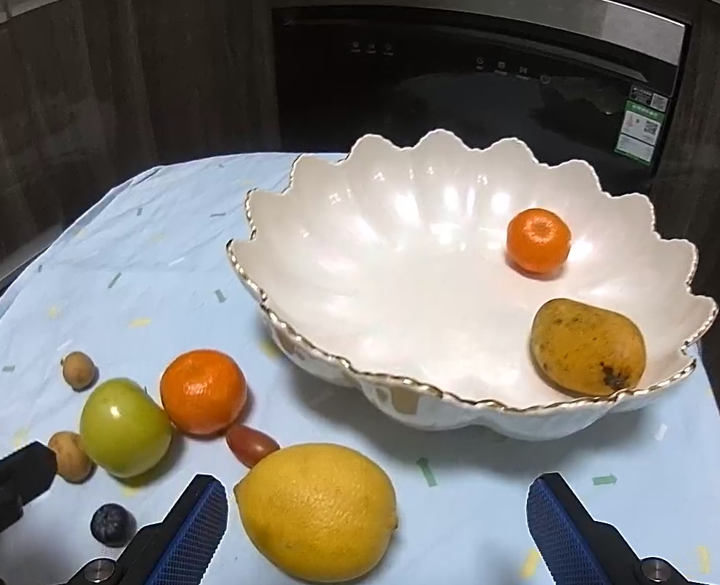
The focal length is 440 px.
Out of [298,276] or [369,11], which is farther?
[369,11]

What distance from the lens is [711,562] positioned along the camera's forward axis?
0.133m

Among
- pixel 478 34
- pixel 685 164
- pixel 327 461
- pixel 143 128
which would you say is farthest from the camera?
pixel 143 128

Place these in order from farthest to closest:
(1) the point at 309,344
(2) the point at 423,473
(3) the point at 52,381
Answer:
(3) the point at 52,381
(2) the point at 423,473
(1) the point at 309,344

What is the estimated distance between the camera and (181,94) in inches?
24.01

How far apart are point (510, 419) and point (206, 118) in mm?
693

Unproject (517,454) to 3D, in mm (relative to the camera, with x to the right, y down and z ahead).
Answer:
(78, 78, 198)

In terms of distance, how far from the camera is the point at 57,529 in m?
0.162

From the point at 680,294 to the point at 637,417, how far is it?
8.0 cm

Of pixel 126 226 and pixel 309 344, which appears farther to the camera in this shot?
pixel 126 226

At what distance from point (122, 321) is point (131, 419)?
0.129m

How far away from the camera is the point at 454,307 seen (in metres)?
0.278

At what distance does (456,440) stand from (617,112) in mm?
415

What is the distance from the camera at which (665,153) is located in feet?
1.279

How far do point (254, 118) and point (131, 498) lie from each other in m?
0.709

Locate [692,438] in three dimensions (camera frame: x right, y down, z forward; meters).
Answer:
(0.190, 0.076, 0.190)

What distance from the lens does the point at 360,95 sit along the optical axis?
2.019 ft

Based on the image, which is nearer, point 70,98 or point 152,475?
point 152,475

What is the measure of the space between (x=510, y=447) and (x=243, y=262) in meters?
0.165

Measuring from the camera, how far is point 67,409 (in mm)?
222

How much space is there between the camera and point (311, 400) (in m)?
0.232

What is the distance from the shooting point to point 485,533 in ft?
0.550

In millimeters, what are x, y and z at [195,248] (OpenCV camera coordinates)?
(-135, -39, 348)
